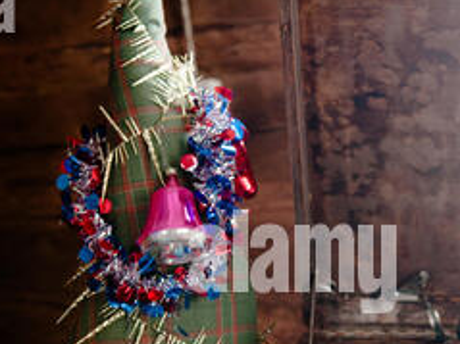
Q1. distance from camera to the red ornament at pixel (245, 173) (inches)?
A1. 32.6 inches

